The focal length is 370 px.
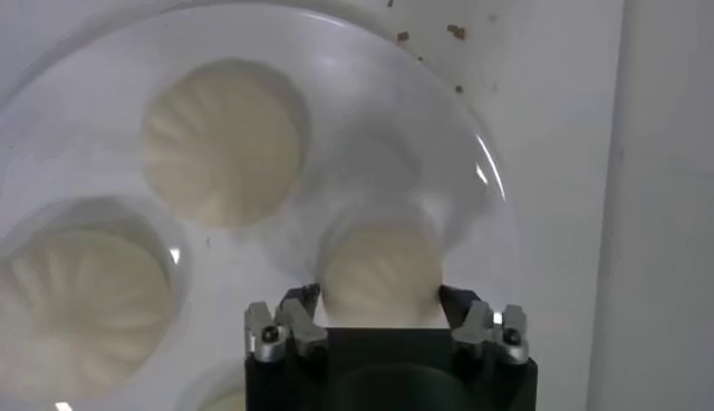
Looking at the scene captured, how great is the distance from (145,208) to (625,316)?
37.6 centimetres

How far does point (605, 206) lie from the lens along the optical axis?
305mm

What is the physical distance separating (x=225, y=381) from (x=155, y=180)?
128 mm

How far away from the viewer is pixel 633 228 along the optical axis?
307mm

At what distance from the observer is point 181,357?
8.51 inches

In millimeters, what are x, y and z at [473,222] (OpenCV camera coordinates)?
(80, 11, 261)

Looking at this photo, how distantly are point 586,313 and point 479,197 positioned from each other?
15.6 cm

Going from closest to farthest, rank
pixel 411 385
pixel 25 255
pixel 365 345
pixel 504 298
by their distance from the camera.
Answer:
pixel 411 385 → pixel 365 345 → pixel 25 255 → pixel 504 298

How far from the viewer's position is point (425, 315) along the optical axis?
23.4 centimetres

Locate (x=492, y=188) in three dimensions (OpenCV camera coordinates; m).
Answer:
(0.093, -0.013, 0.258)

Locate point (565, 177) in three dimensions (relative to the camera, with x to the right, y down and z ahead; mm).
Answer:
(163, -24, 290)

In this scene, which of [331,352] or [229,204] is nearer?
[331,352]

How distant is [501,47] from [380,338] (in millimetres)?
222

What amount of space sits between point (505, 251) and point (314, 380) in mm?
186

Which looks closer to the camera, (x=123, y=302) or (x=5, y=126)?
(x=5, y=126)

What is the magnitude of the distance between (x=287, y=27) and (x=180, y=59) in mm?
59

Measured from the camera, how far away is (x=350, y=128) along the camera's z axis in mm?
229

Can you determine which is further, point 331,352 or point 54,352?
point 54,352

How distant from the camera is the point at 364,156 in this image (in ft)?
0.772

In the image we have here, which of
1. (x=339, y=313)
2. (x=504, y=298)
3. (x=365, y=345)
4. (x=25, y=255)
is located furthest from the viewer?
(x=504, y=298)

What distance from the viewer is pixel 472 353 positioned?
0.147 meters

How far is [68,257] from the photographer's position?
0.183m

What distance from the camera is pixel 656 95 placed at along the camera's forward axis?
0.299 metres
